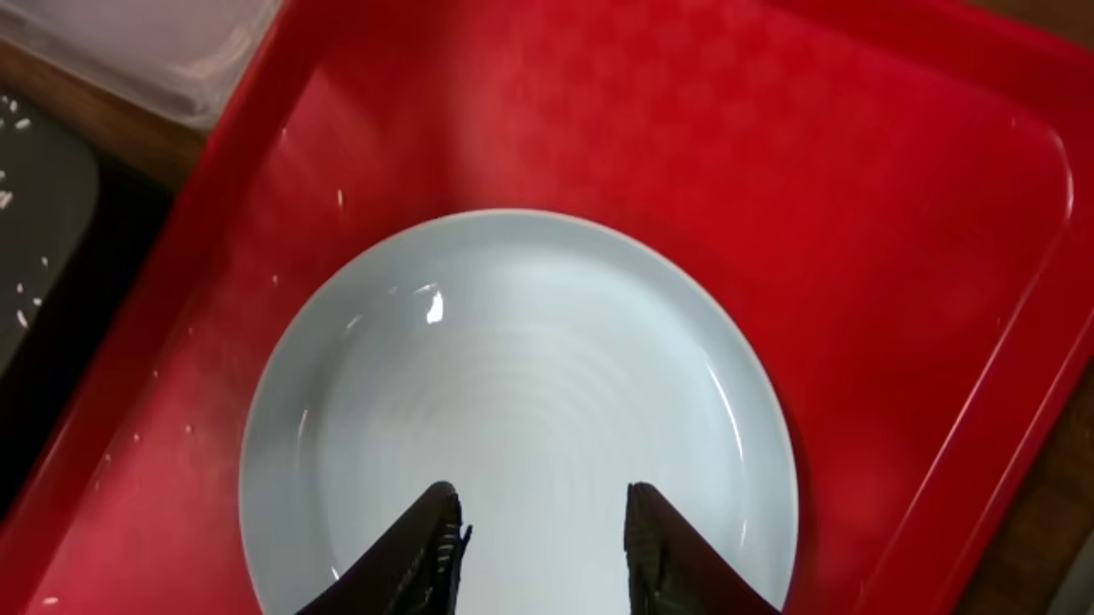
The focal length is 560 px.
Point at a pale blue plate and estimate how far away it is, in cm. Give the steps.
Location: (511, 410)
Edge pixels: (250, 412), (780, 412)
Apparent size = 780 - 250 = 530 px
Physical size ≈ 19.1 cm
Depth = focal length × physical size / apparent size = 560 × 19.1 / 530 = 20.2 cm
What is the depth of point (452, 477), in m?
0.202
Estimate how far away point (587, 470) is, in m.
0.195
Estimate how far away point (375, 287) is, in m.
0.205
